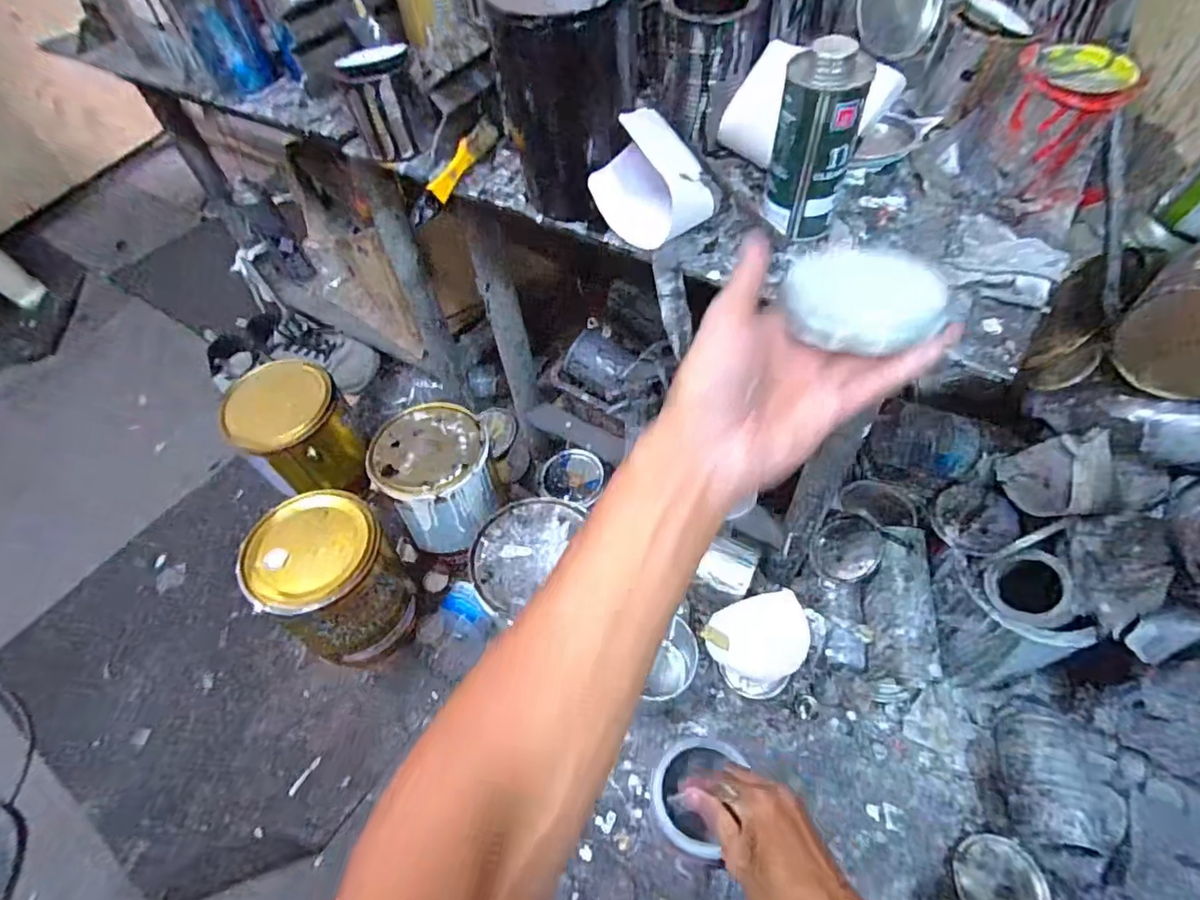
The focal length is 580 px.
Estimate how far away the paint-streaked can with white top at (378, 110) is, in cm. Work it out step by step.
Edges: (368, 47), (395, 163)
True span ≈ 10.8 cm
Span in the image = sqrt((395 - 368)^2 + (163 - 47)^2) = 119 px
Depth = focal length * true span / span in the image = 580 * 10.8 / 119 = 52.6 cm
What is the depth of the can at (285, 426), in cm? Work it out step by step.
Edges: (220, 426), (358, 427)
True span ≈ 21.5 cm
Span in the image = sqrt((358 - 220)^2 + (427 - 426)^2) = 138 px
Depth = focal length * true span / span in the image = 580 * 21.5 / 138 = 90.4 cm
